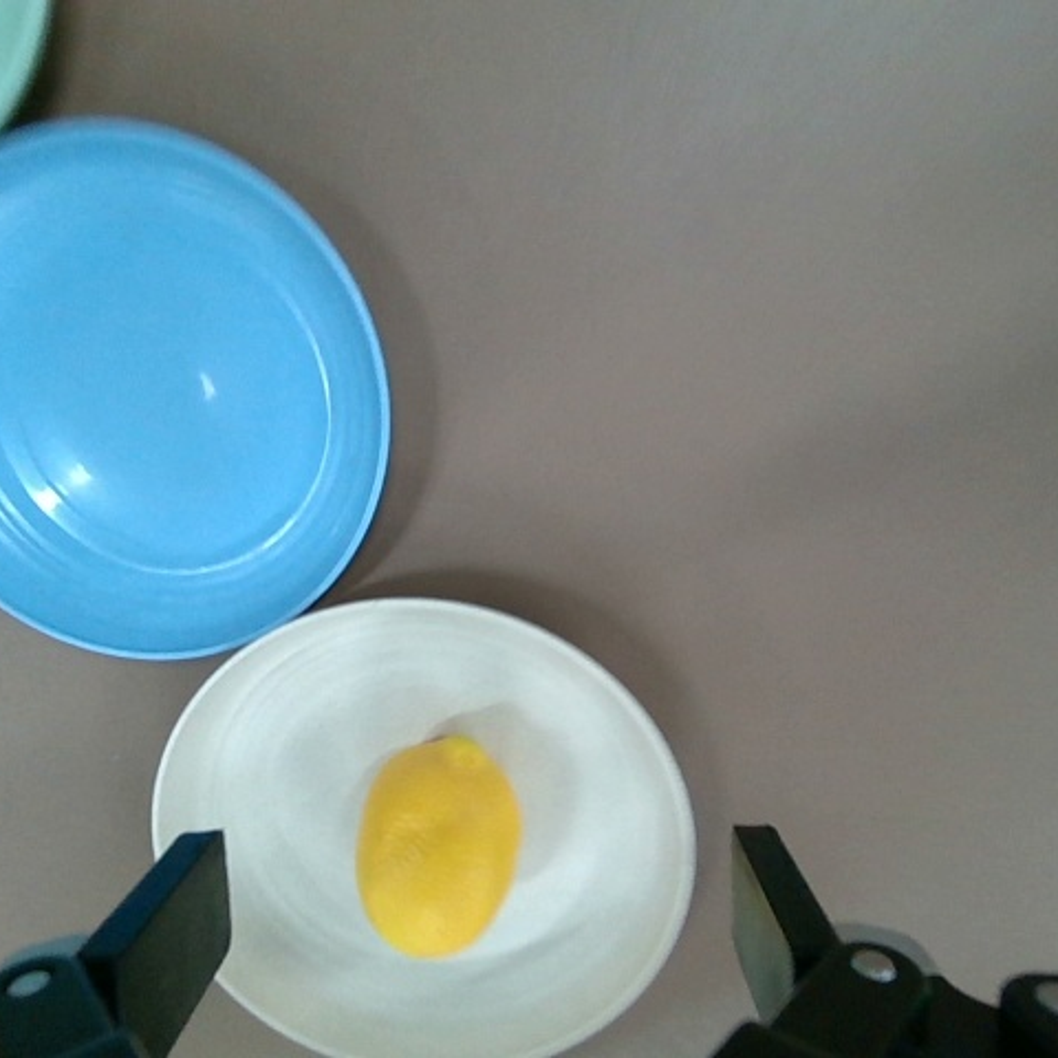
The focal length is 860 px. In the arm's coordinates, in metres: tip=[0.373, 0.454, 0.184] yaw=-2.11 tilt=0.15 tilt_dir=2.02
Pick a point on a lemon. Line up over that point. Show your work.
Lemon: at (439, 827)
Spot straight below the gripper: (542, 572)
Error right in the image ~ -0.033 m
Error up in the image ~ -0.076 m
Image right, in the arm's axes = (cos(yaw), sin(yaw)) = (cos(-2.11), sin(-2.11)) = (-0.513, -0.858)
Image up, in the arm's axes = (-sin(yaw), cos(yaw)) = (0.858, -0.513)
Move = error right * image right + error up * image up = -0.033 * (-0.513, -0.858) + (-0.076) * (0.858, -0.513) = (-0.048, 0.067) m
Target = tip + move = (0.373, 0.454) + (-0.048, 0.067) = (0.325, 0.521) m
Length of the move = sqrt((-0.048)**2 + 0.067**2) = 0.082 m
Lined up already (within 0.02 m)? 0.082 >= 0.02, so no
